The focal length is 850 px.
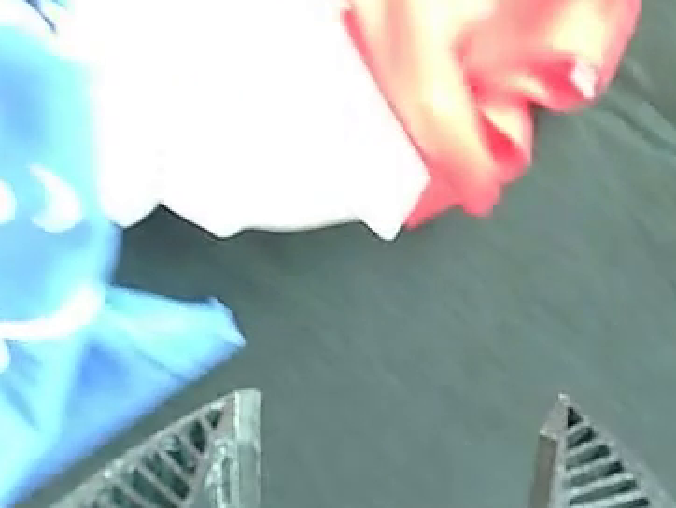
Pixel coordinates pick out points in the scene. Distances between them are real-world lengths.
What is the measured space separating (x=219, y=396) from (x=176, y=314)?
28 mm

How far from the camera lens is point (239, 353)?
23.2 cm

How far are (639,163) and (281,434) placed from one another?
0.12 m

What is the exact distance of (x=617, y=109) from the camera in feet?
0.74

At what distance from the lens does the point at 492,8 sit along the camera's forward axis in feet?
0.67

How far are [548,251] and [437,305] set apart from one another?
0.03 metres

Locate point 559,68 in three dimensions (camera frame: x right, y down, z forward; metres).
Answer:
(0.053, -0.045, 0.208)

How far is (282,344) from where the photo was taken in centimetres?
23.1

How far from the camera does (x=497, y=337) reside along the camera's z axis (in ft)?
0.75

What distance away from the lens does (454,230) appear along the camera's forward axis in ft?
0.75

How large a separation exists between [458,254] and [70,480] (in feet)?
0.40

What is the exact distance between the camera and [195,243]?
0.23 m

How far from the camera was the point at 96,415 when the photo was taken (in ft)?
0.70

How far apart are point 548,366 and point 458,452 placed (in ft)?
0.11

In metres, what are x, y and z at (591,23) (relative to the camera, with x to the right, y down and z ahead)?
(0.061, -0.056, 0.210)

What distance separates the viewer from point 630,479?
10.4cm

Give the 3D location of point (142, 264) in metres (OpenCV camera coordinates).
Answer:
(-0.054, 0.003, 0.233)
